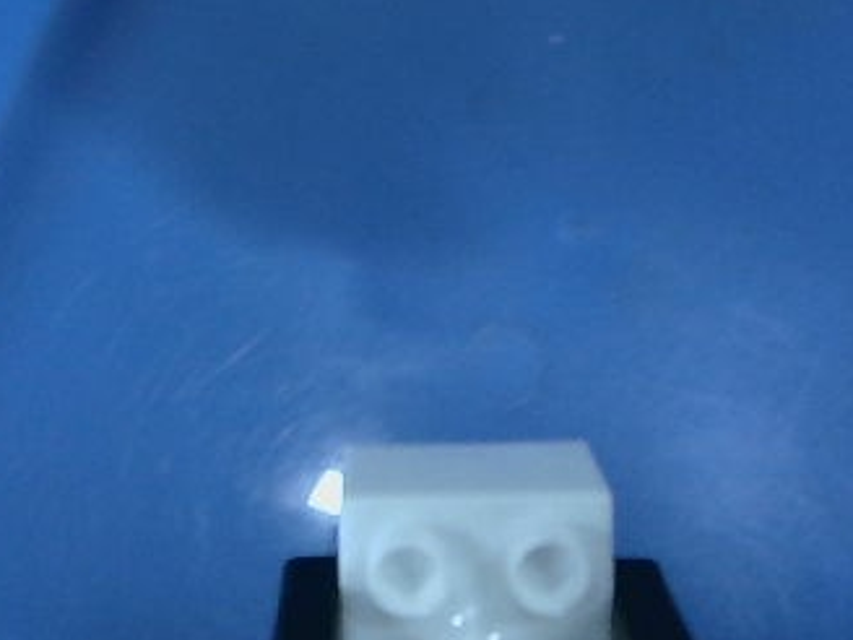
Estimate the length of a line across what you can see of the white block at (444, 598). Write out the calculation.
Physical size ~ 3.2 cm
Edges: (341, 598), (609, 598)
Size in the image = 609 - 341 = 268 px
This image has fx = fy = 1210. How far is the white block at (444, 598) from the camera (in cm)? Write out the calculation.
Depth = focal length * physical size / size in the image = 1210 * 3.2 / 268 = 14.4 cm
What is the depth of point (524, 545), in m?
0.146
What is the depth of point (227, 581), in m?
0.222
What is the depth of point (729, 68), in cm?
21.0
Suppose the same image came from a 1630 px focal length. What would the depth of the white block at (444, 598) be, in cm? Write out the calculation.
Depth = focal length * physical size / size in the image = 1630 * 3.2 / 268 = 19.5 cm
